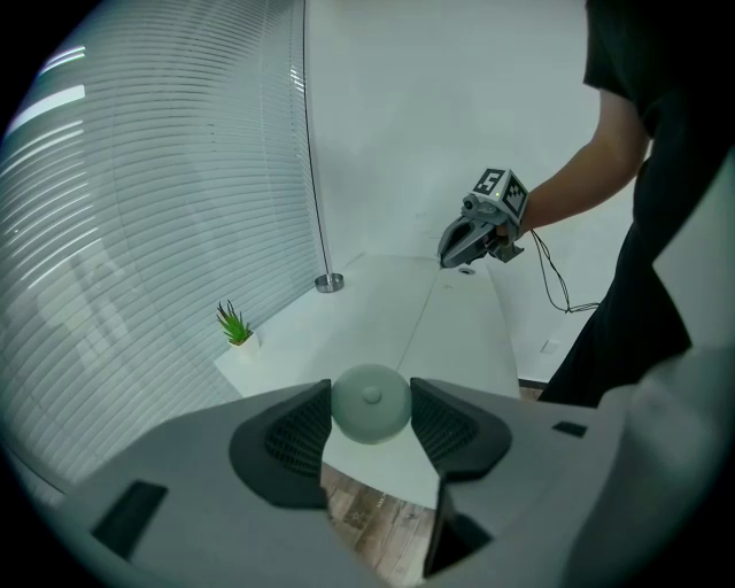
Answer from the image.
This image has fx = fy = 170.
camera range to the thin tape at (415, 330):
40.1 centimeters
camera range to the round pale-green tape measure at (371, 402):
9.0 centimeters
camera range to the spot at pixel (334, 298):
56.4 centimeters
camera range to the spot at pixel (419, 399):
7.9 centimeters
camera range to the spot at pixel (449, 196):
65.6 centimeters
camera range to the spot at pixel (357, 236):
90.0 centimeters
